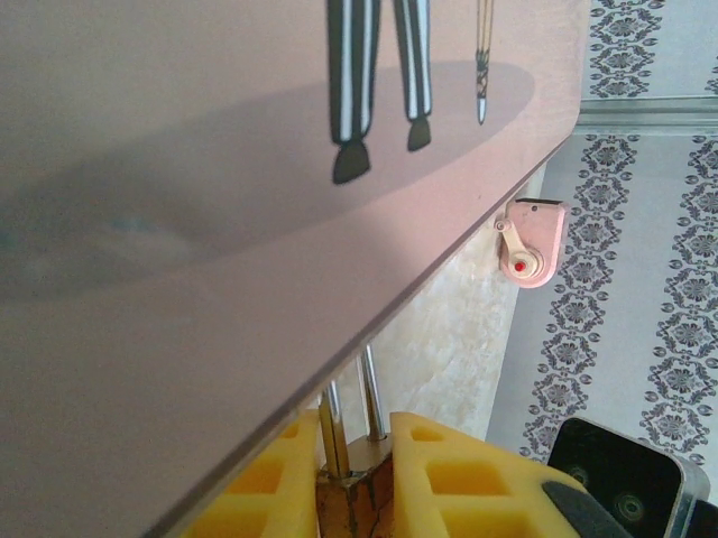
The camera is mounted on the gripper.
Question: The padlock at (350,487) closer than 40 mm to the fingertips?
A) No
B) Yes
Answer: B

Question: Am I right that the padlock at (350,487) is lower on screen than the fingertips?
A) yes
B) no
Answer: A

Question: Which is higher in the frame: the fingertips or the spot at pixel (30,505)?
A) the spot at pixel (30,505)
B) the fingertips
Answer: B

